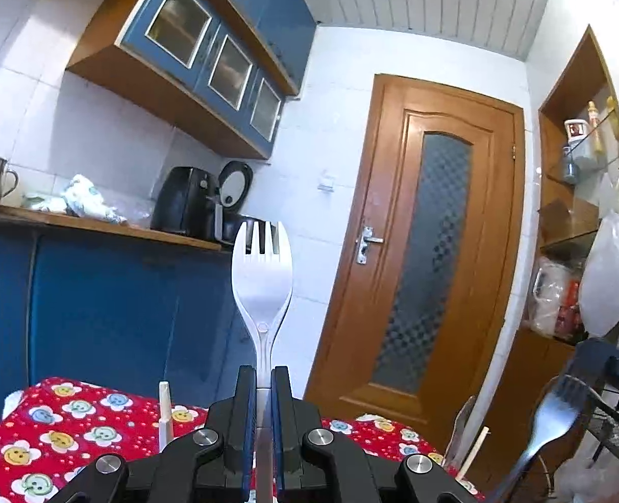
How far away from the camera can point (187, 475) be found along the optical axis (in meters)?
0.055

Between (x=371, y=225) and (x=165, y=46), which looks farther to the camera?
(x=371, y=225)

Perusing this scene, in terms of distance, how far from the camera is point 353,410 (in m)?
1.414

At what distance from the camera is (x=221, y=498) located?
0.057 metres

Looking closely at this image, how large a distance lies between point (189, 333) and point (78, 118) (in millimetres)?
881

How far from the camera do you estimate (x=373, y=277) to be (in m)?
1.470

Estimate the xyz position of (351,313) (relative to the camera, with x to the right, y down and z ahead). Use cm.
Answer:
(20.5, 29.0, 147.5)

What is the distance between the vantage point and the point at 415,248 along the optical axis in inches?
56.80

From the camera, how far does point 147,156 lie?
1198 mm

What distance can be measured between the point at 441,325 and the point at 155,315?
1225 millimetres

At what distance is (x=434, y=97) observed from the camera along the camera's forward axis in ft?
4.855

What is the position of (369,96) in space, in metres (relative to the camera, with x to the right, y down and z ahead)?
(0.352, -0.859, 1.580)

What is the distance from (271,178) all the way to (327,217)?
1.245 feet

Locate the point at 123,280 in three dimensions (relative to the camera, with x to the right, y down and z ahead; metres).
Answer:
(-0.428, 0.059, 0.638)

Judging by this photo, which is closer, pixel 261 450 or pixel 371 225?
pixel 261 450

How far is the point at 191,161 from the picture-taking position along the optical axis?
1482mm

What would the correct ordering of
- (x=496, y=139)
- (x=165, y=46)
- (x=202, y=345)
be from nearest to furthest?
(x=165, y=46)
(x=202, y=345)
(x=496, y=139)

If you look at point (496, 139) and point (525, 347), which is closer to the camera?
point (525, 347)

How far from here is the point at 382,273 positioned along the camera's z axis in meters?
1.464

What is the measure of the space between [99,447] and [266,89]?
63.43 inches

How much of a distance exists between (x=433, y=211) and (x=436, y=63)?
0.935 metres

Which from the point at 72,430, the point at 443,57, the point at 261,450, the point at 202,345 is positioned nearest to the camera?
the point at 261,450

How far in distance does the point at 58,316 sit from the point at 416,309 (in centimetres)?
138.7
